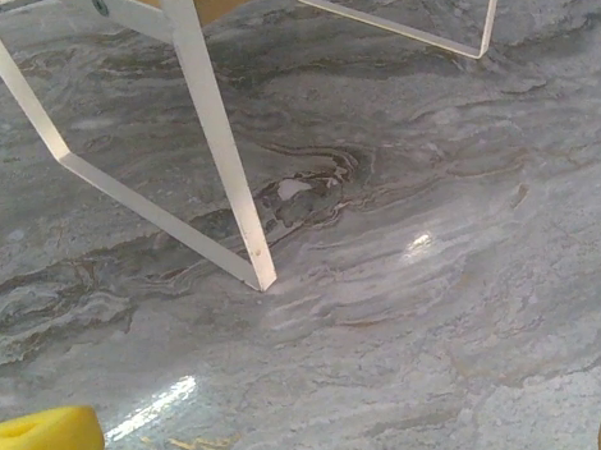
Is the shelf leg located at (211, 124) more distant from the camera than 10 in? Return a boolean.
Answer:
False
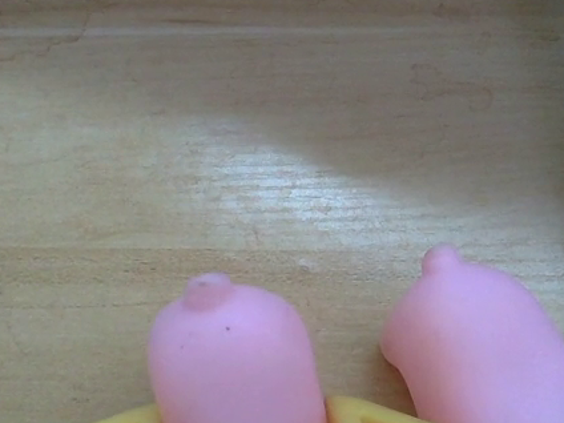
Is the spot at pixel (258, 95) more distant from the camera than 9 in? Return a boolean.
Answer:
False
